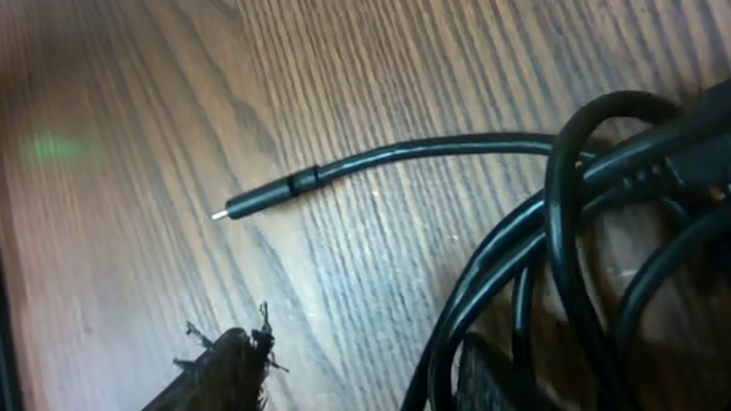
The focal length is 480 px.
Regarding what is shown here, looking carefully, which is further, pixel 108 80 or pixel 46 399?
pixel 46 399

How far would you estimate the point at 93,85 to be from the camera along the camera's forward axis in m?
0.207

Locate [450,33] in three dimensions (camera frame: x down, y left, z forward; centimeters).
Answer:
(-4.3, -2.1, 11.7)

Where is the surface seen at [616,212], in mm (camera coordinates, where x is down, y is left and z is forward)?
(1, -52, 99)

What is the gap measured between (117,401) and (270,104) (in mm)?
145

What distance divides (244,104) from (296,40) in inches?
1.12

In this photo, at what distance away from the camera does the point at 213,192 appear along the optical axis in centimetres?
16.6

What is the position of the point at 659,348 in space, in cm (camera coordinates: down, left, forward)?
(2.8, -5.8, 9.6)

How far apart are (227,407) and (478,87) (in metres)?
0.086

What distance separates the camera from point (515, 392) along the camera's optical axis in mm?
70

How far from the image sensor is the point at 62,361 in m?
0.227

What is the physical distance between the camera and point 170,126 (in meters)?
0.179

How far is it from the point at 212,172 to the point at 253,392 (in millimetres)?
96

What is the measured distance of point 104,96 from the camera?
203 mm

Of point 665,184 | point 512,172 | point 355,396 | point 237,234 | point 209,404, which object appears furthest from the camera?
point 237,234

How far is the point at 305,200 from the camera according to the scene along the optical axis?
0.473 feet

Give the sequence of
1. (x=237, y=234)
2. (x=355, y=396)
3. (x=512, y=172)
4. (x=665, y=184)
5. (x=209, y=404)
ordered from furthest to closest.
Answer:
(x=237, y=234) → (x=355, y=396) → (x=512, y=172) → (x=665, y=184) → (x=209, y=404)

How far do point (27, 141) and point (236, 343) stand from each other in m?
0.228

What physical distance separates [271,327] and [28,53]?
0.674 feet

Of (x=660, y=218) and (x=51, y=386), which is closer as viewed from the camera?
(x=660, y=218)

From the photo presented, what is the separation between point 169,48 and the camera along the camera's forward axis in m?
0.178

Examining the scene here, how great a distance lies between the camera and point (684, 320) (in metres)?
0.094

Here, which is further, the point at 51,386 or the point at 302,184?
the point at 51,386
